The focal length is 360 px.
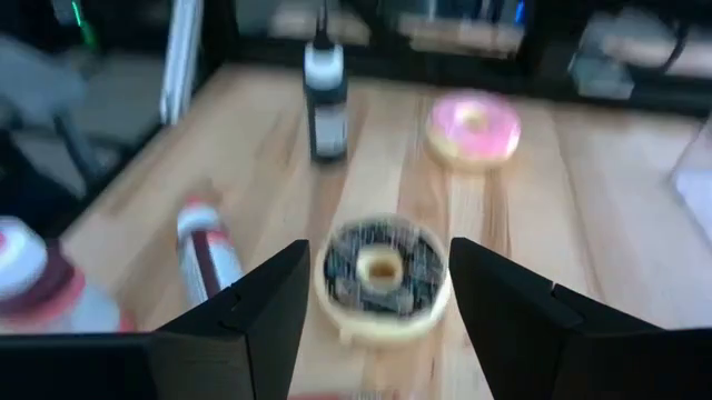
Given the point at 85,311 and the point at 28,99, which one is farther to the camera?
the point at 28,99

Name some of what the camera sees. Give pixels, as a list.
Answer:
- chocolate-frosted ring doughnut (383,275)

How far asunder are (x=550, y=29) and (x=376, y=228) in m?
0.270

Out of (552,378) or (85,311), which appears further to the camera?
(85,311)

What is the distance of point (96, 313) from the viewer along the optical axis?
0.180 meters

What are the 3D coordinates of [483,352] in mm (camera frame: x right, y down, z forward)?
(31, 38, 87)

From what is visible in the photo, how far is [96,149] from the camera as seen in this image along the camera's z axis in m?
0.333

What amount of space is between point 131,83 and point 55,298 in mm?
338

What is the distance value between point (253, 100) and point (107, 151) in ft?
0.478

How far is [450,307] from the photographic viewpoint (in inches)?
8.94

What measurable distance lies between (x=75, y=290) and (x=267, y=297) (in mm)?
150

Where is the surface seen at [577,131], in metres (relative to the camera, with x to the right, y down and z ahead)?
(0.219, -0.064, 0.352)

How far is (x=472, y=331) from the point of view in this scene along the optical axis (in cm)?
9.2

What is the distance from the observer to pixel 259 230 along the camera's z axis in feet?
0.878

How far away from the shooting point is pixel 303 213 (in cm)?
27.9

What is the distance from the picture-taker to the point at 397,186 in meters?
0.299

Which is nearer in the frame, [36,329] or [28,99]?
[36,329]

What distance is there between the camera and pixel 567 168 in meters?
0.315
